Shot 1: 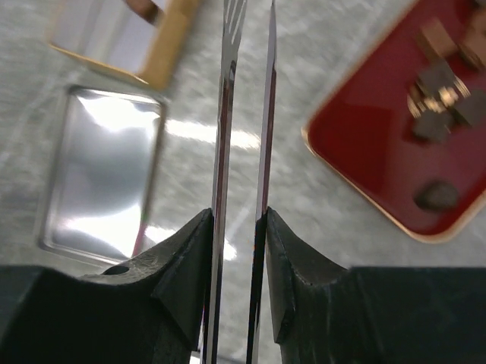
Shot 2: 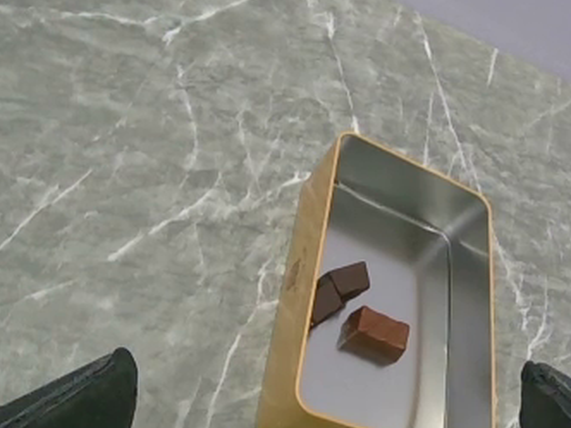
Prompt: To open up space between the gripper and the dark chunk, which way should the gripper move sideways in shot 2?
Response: Left

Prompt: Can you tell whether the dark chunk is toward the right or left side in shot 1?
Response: Right

